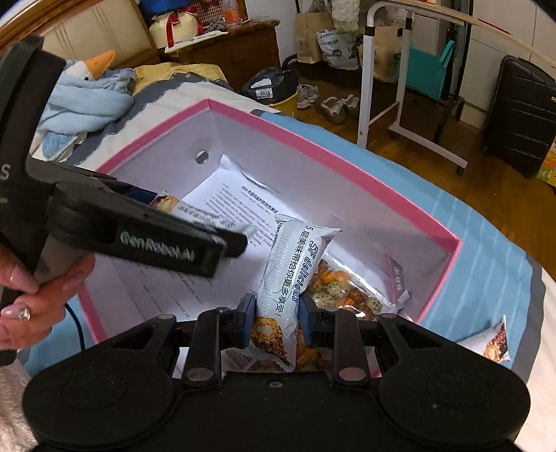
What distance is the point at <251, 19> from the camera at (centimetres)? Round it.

About 78 cm.

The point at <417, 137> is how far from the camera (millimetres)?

About 918 mm.

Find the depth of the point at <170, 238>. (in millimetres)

About 110 mm.

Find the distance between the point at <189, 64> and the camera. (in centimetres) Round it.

About 71 cm.

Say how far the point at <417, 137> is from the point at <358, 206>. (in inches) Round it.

About 39 in.

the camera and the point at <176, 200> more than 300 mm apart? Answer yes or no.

No.

